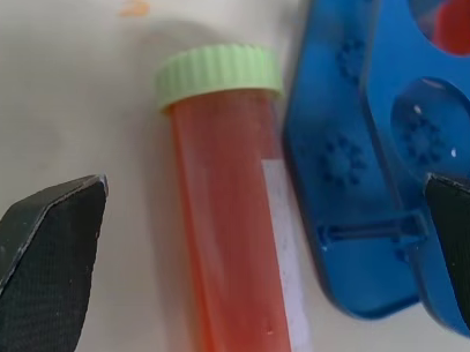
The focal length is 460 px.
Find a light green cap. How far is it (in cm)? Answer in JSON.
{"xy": [204, 69], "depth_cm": 11.9}
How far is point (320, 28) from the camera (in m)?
0.161
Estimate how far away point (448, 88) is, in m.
0.122
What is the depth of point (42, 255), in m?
0.068
